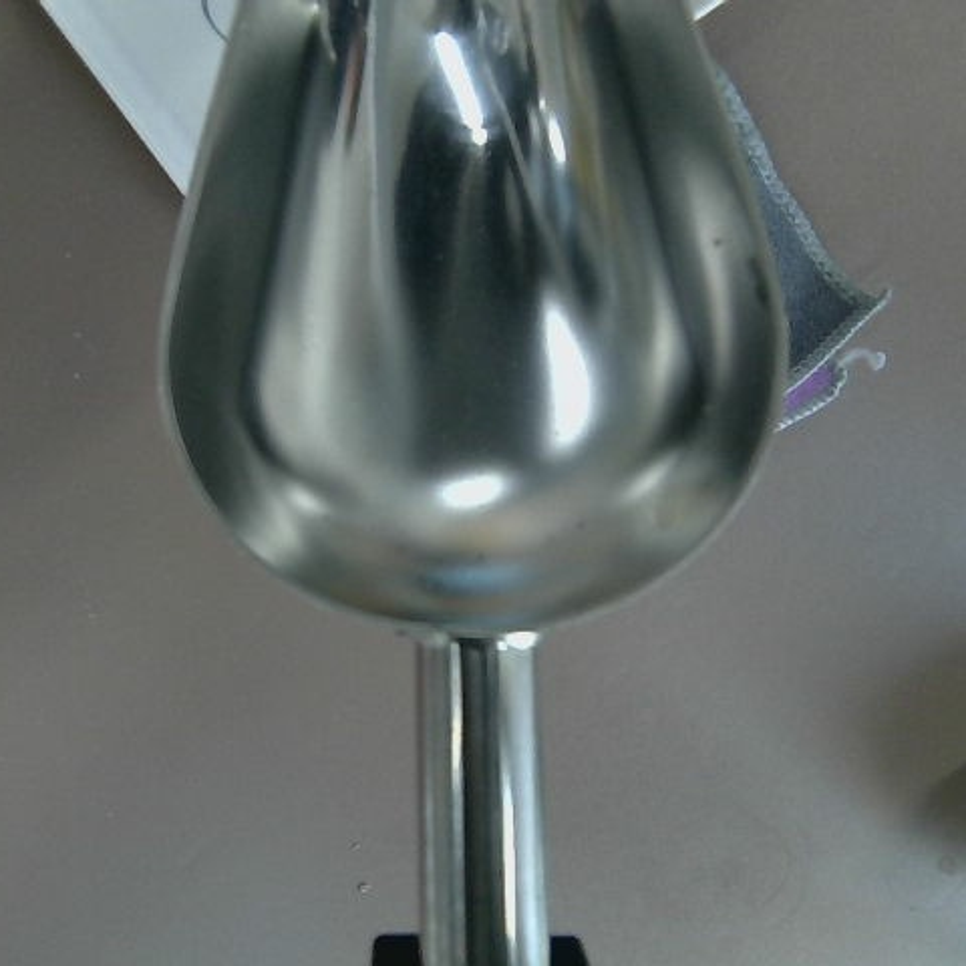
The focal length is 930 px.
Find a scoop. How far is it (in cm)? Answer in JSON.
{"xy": [477, 331], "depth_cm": 12.7}
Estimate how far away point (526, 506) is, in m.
0.12
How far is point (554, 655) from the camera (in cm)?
36.6
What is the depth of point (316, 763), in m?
0.38
